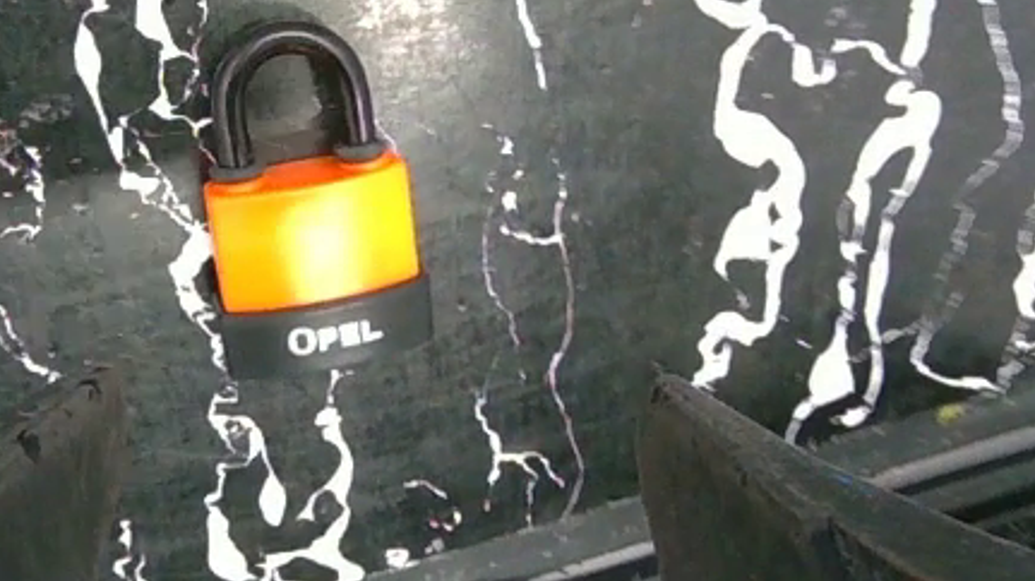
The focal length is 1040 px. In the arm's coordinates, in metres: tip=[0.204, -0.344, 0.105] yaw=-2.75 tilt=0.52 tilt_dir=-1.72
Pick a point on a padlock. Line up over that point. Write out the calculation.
Padlock: pixel (308, 217)
Spot straight below the gripper: (284, 227)
Gap right in the picture ≈ 0.005 m
Gap up in the picture ≈ 0.002 m
Picture right, in the arm's axes = (cos(yaw), sin(yaw)) = (cos(-2.75), sin(-2.75)) = (-0.924, -0.382)
Picture up, in the arm's axes = (-sin(yaw), cos(yaw)) = (0.382, -0.924)
Move = gap right × picture right + gap up × picture up = 0.005 × (-0.924, -0.382) + 0.002 × (0.382, -0.924) = (-0.004, -0.004) m
Goal = tip + move = (0.204, -0.344) + (-0.004, -0.004) = (0.200, -0.348) m
Distance to move = √((-0.004)² + (-0.004)²) = 0.006 m
Lined up to begin with (within 0.02 m)? 0.006 < 0.02, so yes
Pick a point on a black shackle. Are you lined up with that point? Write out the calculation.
Black shackle: pixel (286, 37)
Spot straight below the gripper: (284, 227)
Gap right in the picture ≈ 0.005 m
Gap up in the picture ≈ 0.035 m
Picture right, in the arm's axes = (cos(yaw), sin(yaw)) = (cos(-2.75), sin(-2.75)) = (-0.924, -0.382)
Picture up, in the arm's axes = (-sin(yaw), cos(yaw)) = (0.382, -0.924)
Move = gap right × picture right + gap up × picture up = 0.005 × (-0.924, -0.382) + 0.035 × (0.382, -0.924) = (0.009, -0.034) m
Goal = tip + move = (0.204, -0.344) + (0.009, -0.034) = (0.213, -0.378) m
Distance to move = √(0.009² + (-0.034)²) = 0.035 m
Lined up (within 0.02 m)? 0.035 ≥ 0.02, so no
